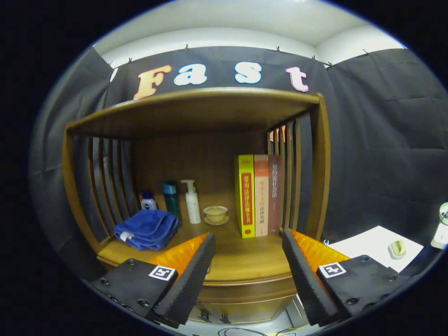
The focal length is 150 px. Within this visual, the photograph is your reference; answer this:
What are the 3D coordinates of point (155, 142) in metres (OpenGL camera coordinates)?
(-0.276, 0.116, -0.558)

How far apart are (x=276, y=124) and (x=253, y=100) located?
8.25 inches

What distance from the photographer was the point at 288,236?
11.9 cm

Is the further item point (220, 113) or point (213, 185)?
point (213, 185)

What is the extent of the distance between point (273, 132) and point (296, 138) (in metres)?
0.164

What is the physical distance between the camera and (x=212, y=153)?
564 mm

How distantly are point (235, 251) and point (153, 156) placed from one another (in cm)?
47.8

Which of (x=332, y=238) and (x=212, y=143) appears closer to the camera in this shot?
(x=212, y=143)

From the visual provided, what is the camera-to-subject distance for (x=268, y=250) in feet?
1.076

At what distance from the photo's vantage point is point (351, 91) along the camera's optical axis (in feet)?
2.339

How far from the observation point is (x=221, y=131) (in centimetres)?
53.5

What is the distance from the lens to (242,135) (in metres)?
0.561

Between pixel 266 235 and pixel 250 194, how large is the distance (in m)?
0.165

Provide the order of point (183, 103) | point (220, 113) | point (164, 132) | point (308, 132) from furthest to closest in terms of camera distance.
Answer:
point (308, 132)
point (164, 132)
point (220, 113)
point (183, 103)

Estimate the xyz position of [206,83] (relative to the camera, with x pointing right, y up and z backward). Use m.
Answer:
(-0.133, 0.597, -0.808)

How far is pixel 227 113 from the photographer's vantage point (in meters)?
0.334

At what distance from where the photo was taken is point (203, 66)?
80.4 cm

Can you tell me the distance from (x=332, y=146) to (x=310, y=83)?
1.862ft

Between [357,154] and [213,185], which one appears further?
[357,154]

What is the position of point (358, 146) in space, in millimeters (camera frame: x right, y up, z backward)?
(891, 186, -729)

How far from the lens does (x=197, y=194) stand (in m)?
0.567

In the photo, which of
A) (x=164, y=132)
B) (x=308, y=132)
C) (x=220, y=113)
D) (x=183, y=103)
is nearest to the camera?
(x=183, y=103)

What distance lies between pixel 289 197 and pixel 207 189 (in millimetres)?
308
